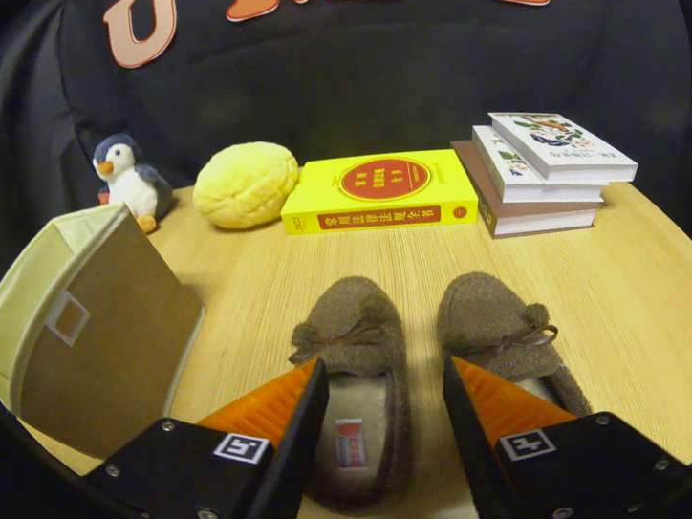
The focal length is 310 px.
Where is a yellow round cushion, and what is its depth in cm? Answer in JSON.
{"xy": [246, 184], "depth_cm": 37.8}
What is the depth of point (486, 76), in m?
0.536
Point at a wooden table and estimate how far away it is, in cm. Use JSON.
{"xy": [626, 310], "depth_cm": 24.8}
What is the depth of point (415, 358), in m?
0.245
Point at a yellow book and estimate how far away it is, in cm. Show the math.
Position in the image: (383, 192)
Opposite edges: (287, 198), (470, 184)
Size in the image = sqrt((470 - 287)^2 + (198 - 184)^2) = 184 px
Real size: about 25.6 cm
Distance = focal length * real size / size in the image = 310 * 25.6 / 184 = 43.1 cm
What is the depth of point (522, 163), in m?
0.391
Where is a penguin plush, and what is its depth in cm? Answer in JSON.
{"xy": [128, 180], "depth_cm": 42.5}
